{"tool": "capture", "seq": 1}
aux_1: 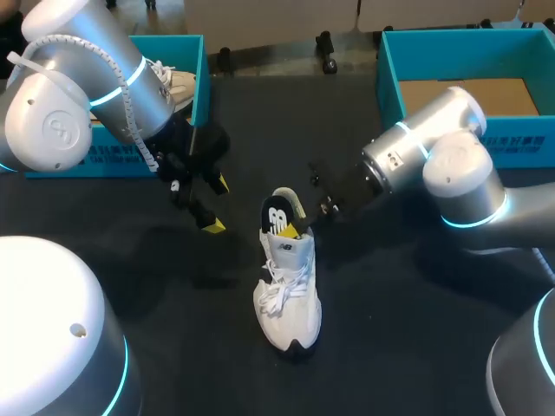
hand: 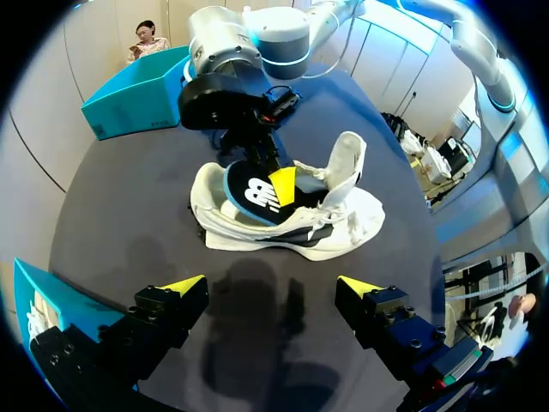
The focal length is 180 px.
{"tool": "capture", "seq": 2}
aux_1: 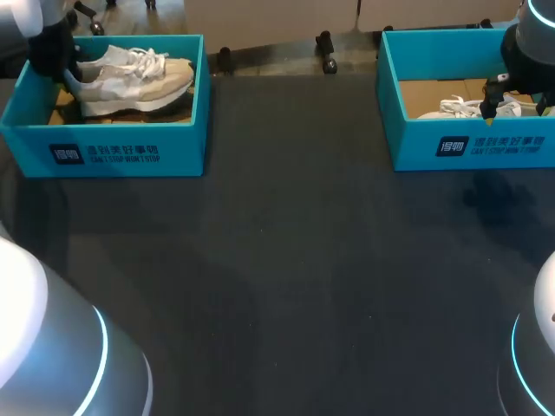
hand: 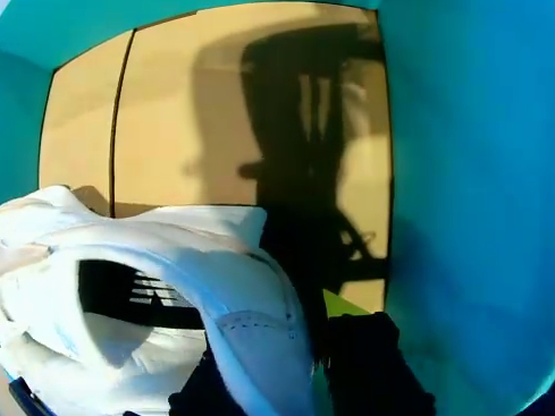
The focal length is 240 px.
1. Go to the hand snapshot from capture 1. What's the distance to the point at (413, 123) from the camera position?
Roughly 179.3 cm from the viewpoint.
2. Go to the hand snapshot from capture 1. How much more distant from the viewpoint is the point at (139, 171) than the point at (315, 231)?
That's about 8.3 cm.
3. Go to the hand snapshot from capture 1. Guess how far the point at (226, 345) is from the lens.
About 19.2 cm.
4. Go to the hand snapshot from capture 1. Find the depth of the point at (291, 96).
Depth: 14.9 cm.
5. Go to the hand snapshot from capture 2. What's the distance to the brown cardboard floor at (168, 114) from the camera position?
15.3 cm or so.
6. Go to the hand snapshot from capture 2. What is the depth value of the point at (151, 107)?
Somewhere near 15.3 cm.
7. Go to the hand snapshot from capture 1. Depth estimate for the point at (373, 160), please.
That's 38.6 cm.
